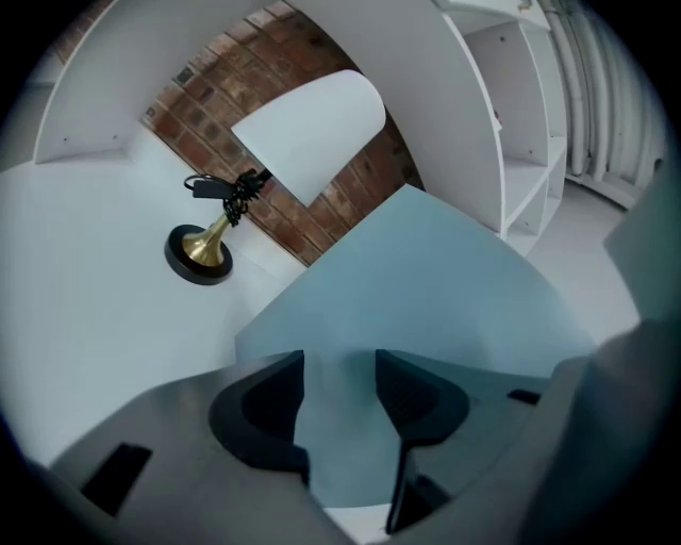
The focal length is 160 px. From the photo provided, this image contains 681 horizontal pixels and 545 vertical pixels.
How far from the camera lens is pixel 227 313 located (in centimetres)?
23.4

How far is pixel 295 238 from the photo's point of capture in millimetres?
471

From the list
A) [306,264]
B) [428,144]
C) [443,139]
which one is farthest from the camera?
[306,264]

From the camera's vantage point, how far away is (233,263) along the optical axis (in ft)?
1.050

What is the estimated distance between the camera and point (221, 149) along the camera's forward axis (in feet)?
0.922

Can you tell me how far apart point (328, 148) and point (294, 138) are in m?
0.042

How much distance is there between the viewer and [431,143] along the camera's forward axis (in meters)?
0.264

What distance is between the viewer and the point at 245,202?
21.9 centimetres

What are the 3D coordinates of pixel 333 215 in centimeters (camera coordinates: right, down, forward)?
(-1.8, -17.0, 46.3)

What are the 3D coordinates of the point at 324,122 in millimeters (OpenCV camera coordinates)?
(-17, -167, 140)

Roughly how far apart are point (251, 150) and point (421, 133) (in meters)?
0.349

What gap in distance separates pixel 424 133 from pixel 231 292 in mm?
513

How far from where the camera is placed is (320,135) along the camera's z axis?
0.483ft

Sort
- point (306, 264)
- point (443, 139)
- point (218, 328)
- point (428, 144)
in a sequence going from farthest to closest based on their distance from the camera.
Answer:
point (306, 264)
point (428, 144)
point (443, 139)
point (218, 328)

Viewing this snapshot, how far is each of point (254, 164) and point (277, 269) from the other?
28.2 centimetres

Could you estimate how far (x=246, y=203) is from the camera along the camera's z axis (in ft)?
0.743

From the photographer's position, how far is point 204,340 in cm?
17.2

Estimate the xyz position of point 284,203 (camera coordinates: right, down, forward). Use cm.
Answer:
(-15.0, -18.7, 40.6)

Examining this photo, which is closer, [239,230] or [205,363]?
[205,363]

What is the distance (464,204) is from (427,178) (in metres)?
0.127

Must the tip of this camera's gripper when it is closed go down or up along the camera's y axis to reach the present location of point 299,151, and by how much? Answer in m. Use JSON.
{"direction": "up", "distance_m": 0.184}

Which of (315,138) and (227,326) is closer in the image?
(315,138)

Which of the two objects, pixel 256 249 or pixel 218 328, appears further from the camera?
pixel 256 249

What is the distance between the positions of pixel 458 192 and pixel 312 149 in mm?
352

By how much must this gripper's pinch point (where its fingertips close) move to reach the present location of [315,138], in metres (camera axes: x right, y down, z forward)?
(-0.035, -0.202, 0.037)

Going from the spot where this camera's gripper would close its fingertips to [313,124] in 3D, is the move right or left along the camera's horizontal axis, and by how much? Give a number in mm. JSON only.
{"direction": "left", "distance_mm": 37}

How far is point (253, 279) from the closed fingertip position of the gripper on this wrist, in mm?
321
